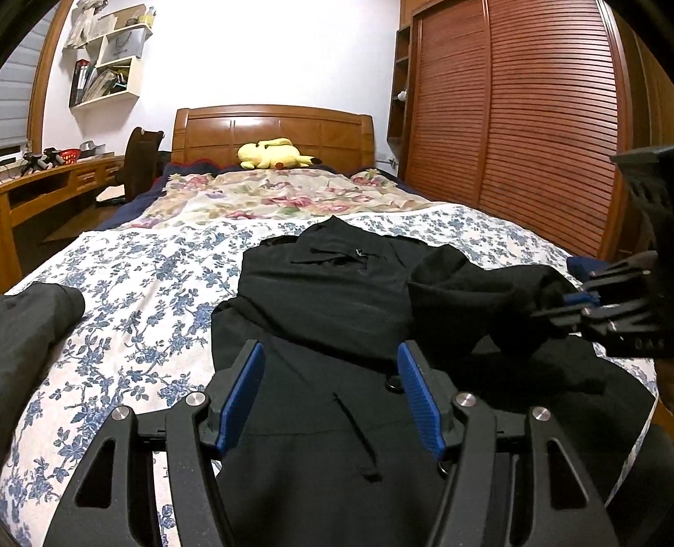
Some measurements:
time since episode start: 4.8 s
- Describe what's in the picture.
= Robot grippers with blue pads reach toward a black garment laid on a blue-and-white floral bed, with a wooden headboard, a desk and a slatted wardrobe behind.
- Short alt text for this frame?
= Black coat spread on a bed
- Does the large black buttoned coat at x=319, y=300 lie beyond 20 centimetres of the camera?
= yes
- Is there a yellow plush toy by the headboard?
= Yes, there is
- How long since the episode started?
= It has been 4.8 s since the episode started.
